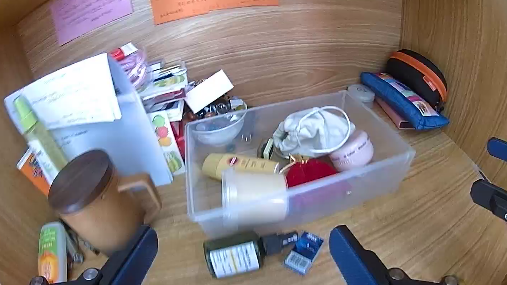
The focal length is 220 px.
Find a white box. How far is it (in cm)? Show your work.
Position in the image: (208, 91)
Edge pixels: (188, 104), (228, 78)
Size in the image = sqrt((228 - 188)^2 + (104 - 78)^2) = 48 px
Physical size: about 7.1 cm
Distance = focal length * physical size / size in the image = 220 * 7.1 / 48 = 32.5 cm
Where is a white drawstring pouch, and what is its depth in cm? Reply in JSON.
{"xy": [310, 131], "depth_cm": 26.5}
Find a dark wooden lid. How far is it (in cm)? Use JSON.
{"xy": [82, 181], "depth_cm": 17.5}
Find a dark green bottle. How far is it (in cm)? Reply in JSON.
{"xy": [235, 258], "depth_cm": 19.1}
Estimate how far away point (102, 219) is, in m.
0.184
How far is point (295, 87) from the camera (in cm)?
41.6
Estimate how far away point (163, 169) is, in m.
0.311
